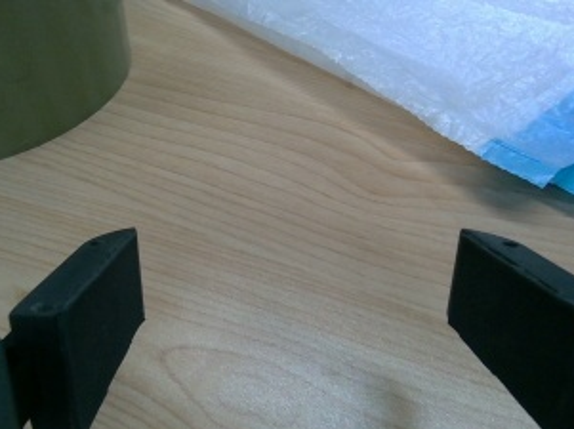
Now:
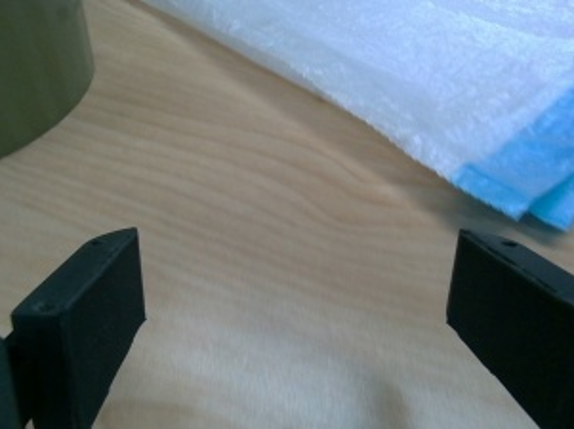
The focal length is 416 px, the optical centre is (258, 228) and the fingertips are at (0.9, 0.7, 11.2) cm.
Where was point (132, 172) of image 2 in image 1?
[176, 150]
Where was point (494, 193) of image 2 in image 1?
[521, 165]
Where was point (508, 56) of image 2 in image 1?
[533, 43]
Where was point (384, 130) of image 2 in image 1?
[413, 110]
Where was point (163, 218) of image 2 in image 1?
[206, 190]
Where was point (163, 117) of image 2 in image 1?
[202, 102]
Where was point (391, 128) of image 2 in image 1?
[420, 108]
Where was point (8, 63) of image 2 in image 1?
[62, 50]
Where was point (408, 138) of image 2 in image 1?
[437, 116]
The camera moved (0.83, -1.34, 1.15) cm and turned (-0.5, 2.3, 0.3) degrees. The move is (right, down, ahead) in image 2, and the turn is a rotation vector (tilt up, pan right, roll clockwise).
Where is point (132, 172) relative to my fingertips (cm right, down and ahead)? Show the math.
In image 1: (176, 150)
Lens distortion: small
Corrected for the turn = (176, 150) rotated by (0.5, -2.3, -0.3) degrees = (158, 146)
Parallax in x = 158 - 132 = 26 px
Pixels from centre = 158 - 258 = -100 px
Depth = (focal length * move right - pixels from centre * move ahead) / parallax = (416 * 0.83 - (-100) * 1.15) / 26 = (345.28 - (-115)) / 26 = 460.28 / 26 = 17.7 cm
Right of the camera = (x - centre x) * depth / focal length = (132 - 258) * 17.7 / 416 = -5.4 cm
Down from the camera = (y - centre y) * depth / focal length = (172 - 228) * 17.7 / 416 = -2.4 cm
Offset = (right, down, depth) - fingertips = (-5.4, -2.4, 17.7) - (0.9, 0.7, 11.2) = (-6.3, -3.1, 6.5) cm
Between the fingers? no
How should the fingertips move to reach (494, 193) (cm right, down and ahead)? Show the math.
In image 1: (521, 165)
Lens distortion: small
Corrected for the turn = (521, 165) rotated by (0.5, -2.3, -0.3) degrees = (498, 162)
Parallax in y = 162 - 193 = -31 px
Pixels from centre = 162 - 228 = -66 px
Depth = (focal length * move down - pixels from centre * move ahead) / parallax = (416 * (-1.34) - (-66) * 1.15) / (-31) = (-557.44 - (-75.9)) / (-31) = -481.54 / (-31) = 15.5 cm
Right of the camera = (x - centre x) * depth / focal length = (494 - 258) * 15.5 / 416 = 8.8 cm
Down from the camera = (y - centre y) * depth / focal length = (193 - 228) * 15.5 / 416 = -1.3 cm
Offset = (right, down, depth) - fingertips = (8.8, -1.3, 15.5) - (0.9, 0.7, 11.2) = (7.9, -2.0, 4.3) cm
Between the fingers? no
